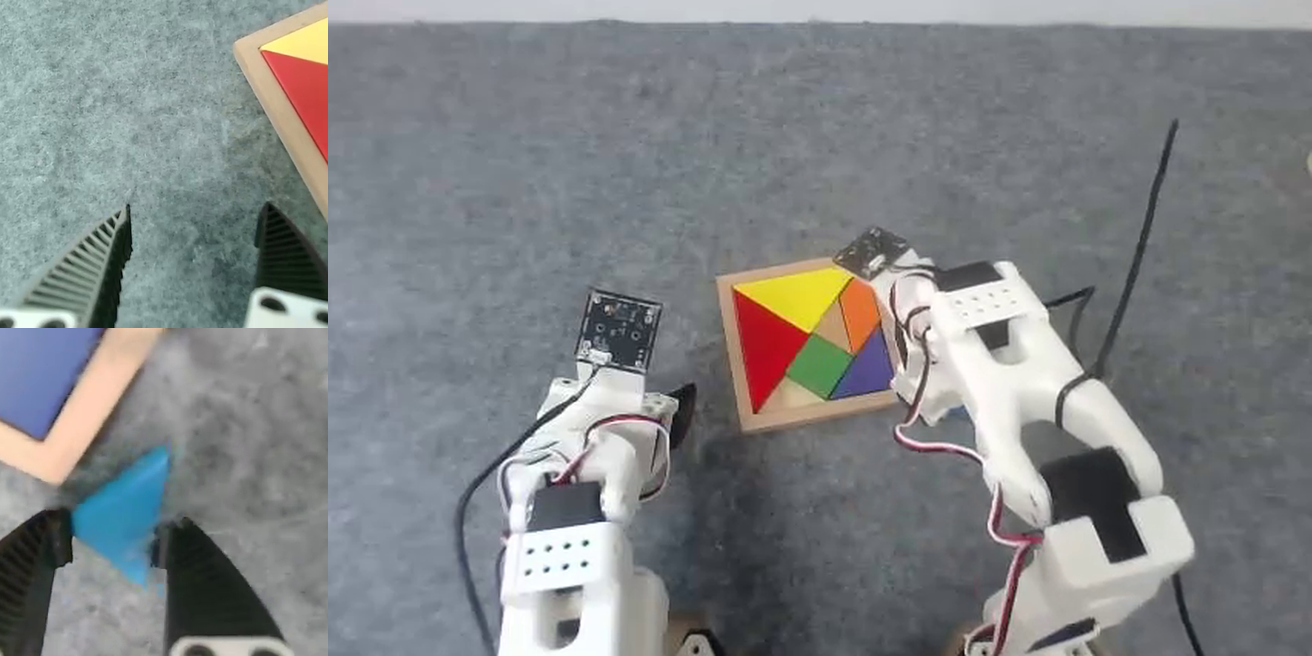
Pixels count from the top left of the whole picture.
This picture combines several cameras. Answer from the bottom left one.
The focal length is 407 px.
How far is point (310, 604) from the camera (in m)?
0.136
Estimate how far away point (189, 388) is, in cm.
10.3
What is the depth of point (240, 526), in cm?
12.2
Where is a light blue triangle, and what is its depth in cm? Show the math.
Location: (119, 517)
Opposite edges: (82, 502), (158, 516)
Apparent size = sqrt((158 - 82)**2 + (516 - 502)**2) = 77 px
Physical size ~ 2.2 cm
Depth = focal length * physical size / apparent size = 407 * 2.2 / 77 = 11.6 cm
